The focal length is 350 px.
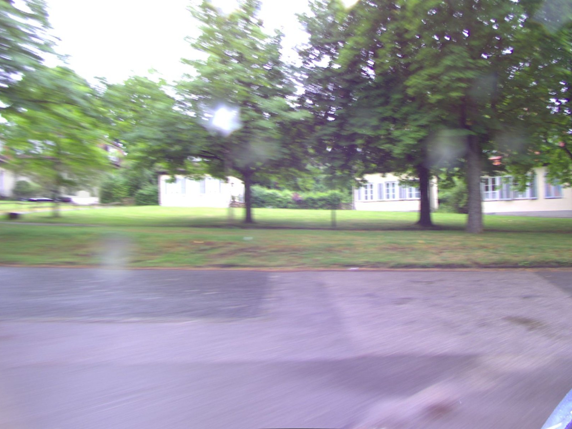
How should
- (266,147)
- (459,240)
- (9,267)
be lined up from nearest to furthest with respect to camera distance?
(9,267)
(459,240)
(266,147)

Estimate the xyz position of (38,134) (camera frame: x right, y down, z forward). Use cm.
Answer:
(-1144, -356, 1689)

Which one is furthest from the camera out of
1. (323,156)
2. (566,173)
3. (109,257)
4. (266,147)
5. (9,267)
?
(566,173)

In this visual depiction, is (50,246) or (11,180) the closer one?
(50,246)

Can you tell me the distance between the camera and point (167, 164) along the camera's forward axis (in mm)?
17462

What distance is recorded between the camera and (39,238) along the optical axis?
36.4 ft

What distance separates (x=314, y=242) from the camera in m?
10.8

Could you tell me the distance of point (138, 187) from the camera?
4140 centimetres

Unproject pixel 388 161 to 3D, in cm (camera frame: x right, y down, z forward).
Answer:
(603, -298, 2061)

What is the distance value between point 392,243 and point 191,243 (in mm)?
6116

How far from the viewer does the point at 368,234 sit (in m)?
12.2

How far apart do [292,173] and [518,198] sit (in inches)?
774

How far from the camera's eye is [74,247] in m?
10.8

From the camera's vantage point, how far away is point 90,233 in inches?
446

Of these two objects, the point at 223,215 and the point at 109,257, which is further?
the point at 223,215

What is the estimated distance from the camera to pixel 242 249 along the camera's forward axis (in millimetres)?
10506

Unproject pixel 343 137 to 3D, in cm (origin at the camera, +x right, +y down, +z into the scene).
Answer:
(264, -342, 1620)

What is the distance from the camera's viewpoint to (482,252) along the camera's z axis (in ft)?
34.1

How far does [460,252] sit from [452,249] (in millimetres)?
251

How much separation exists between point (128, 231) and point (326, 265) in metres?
6.37

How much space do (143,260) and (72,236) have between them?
2.85 m

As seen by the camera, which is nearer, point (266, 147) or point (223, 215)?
point (266, 147)

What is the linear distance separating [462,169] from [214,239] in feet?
56.0
